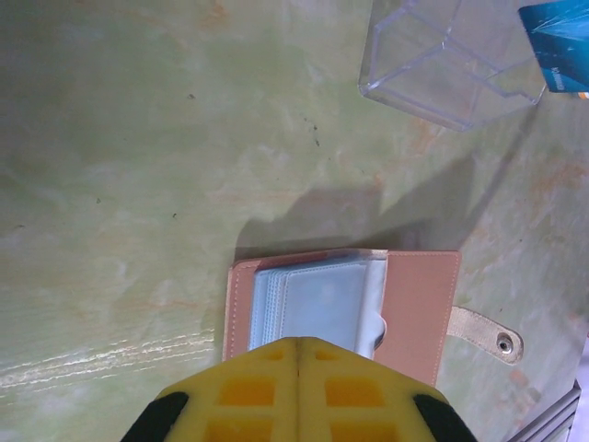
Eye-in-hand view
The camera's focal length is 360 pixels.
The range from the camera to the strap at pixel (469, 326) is 23 centimeters.
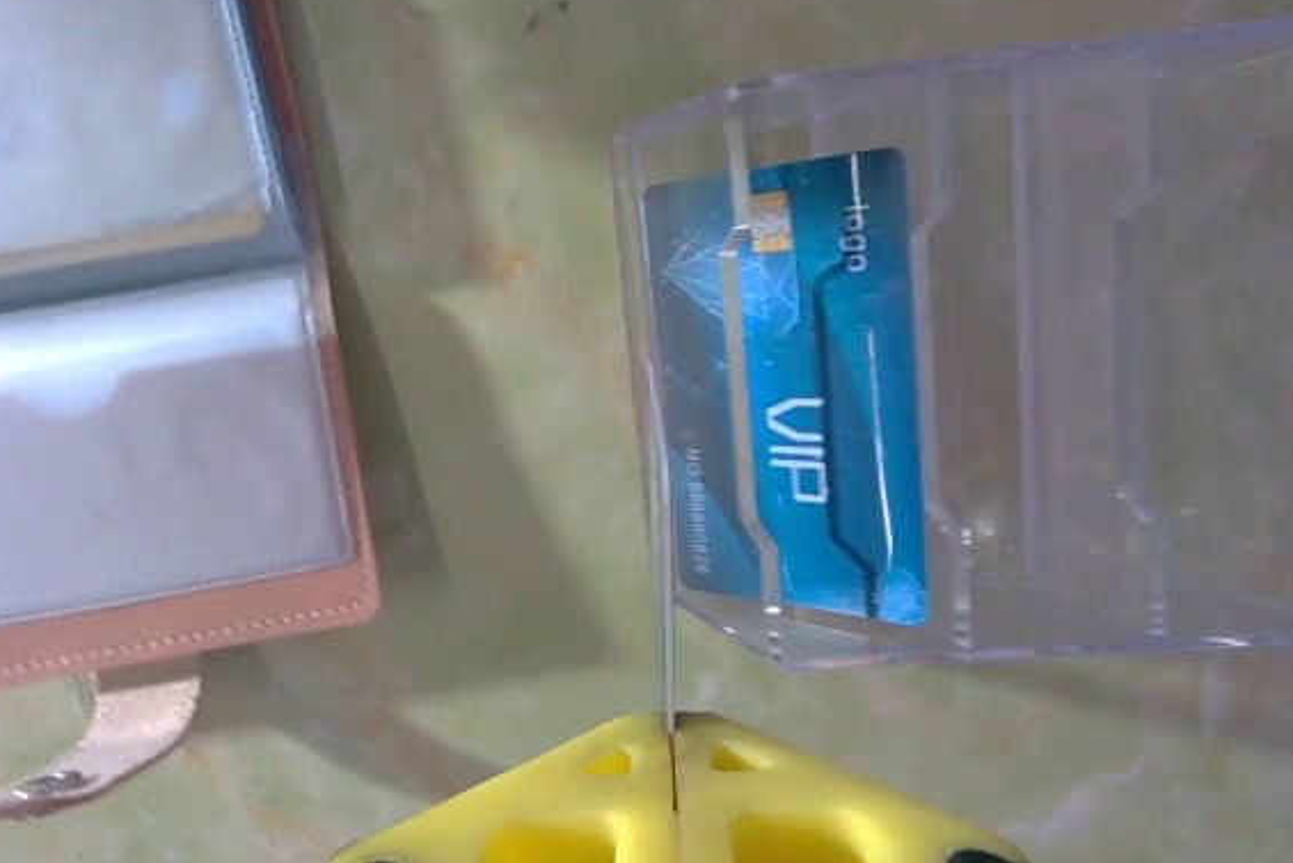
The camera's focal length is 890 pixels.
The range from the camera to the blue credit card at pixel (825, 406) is 16 centimeters.
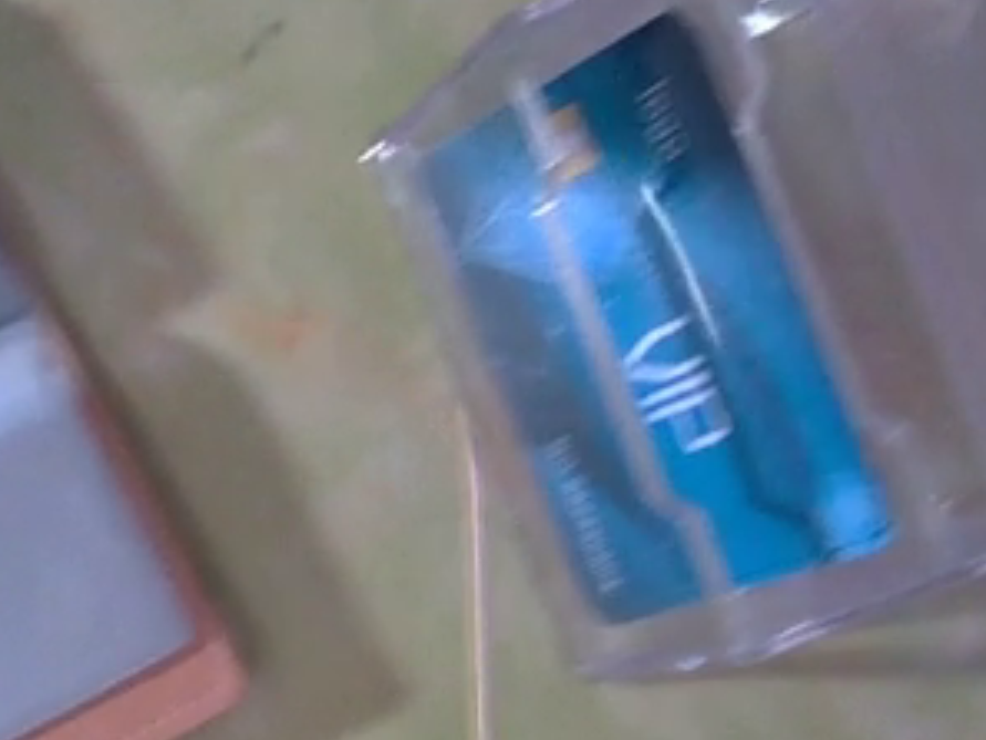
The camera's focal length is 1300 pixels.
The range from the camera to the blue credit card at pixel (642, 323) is 20 centimeters.
